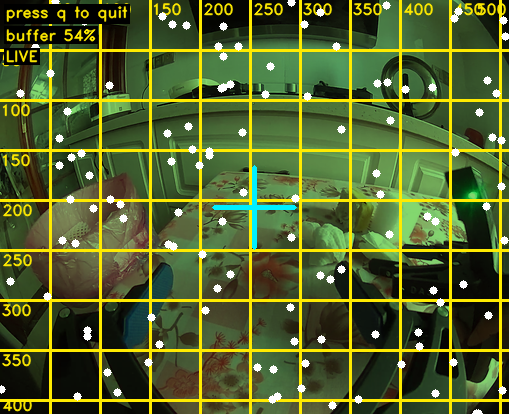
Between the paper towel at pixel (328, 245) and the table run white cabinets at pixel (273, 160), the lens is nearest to the paper towel.
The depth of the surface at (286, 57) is 78.1 cm.
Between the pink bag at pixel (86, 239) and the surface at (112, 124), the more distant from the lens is the surface at (112, 124).
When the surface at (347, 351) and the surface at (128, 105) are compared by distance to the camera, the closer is the surface at (347, 351).
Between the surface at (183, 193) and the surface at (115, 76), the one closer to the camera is the surface at (183, 193).
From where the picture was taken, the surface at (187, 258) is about 24.8 cm away.
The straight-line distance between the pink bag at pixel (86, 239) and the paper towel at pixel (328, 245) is 27.8 cm.
